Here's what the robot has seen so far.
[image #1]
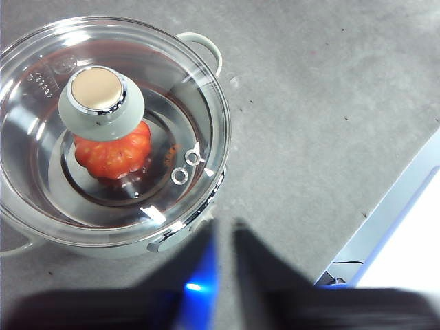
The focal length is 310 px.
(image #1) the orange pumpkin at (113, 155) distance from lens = 13.1 inches
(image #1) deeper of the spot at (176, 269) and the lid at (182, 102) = the lid at (182, 102)
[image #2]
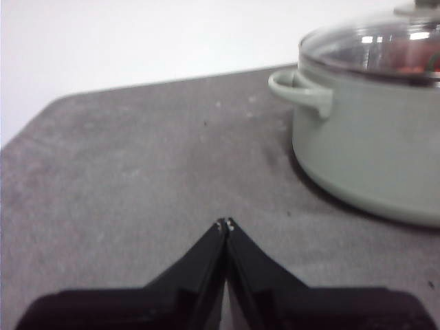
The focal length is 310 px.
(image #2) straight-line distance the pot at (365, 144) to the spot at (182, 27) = 22.6 inches
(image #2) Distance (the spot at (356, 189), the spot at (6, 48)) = 29.6 inches
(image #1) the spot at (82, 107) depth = 10.0 inches
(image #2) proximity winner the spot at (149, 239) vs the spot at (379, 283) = the spot at (379, 283)
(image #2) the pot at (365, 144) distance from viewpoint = 10.1 inches
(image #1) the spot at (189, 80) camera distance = 14.5 inches
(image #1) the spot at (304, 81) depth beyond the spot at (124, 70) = 6.7 inches
